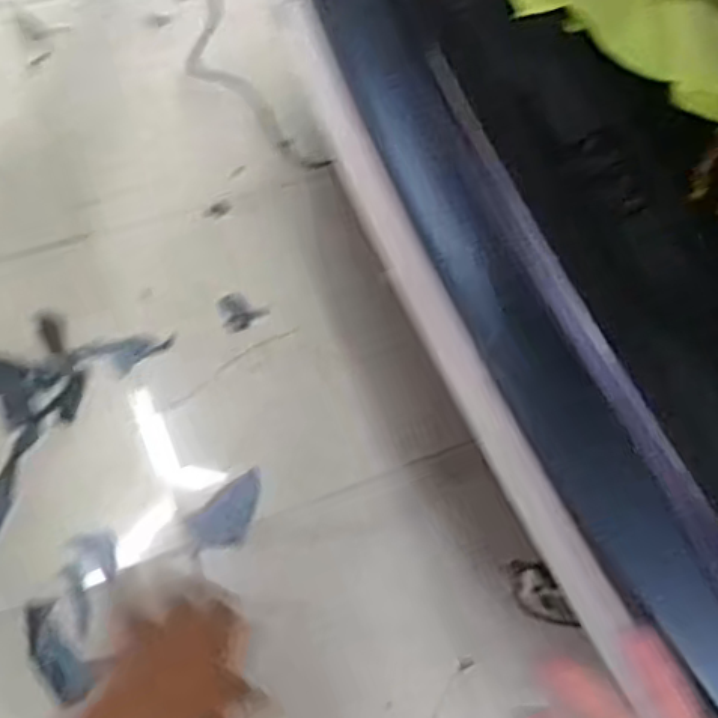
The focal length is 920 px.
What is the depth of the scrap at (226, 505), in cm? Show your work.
Edge pixels: (185, 539), (261, 475)
Physical size ≈ 15.4 cm
Size in pixels = √((261 − 185)² + (539 − 475)²) = 99 px
Depth = focal length × physical size ÷ size in pixels = 920 × 15.4 ÷ 99 = 143.1 cm
